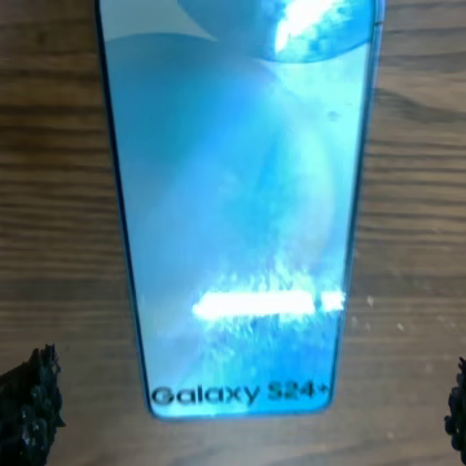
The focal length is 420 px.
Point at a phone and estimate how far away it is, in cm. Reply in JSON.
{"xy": [238, 77], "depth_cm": 11.3}
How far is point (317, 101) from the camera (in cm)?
11.8
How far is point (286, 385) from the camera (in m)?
0.164
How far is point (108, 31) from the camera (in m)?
0.107
